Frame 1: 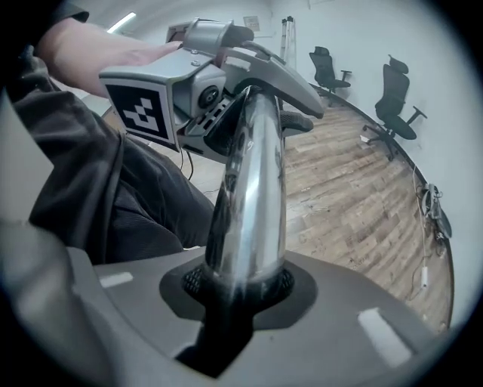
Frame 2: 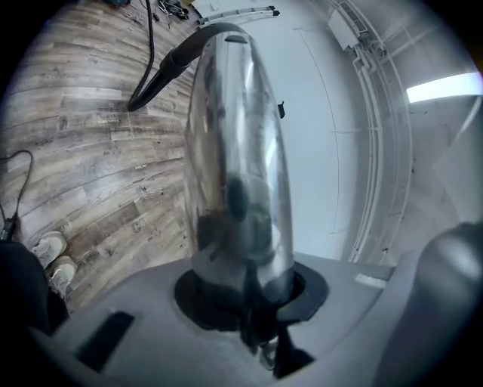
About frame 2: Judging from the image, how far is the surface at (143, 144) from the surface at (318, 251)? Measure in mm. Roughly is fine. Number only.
4285
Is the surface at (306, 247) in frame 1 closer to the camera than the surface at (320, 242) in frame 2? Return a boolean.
True
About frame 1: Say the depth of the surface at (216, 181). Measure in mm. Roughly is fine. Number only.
1084
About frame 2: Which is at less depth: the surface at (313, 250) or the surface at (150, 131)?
surface at (150, 131)
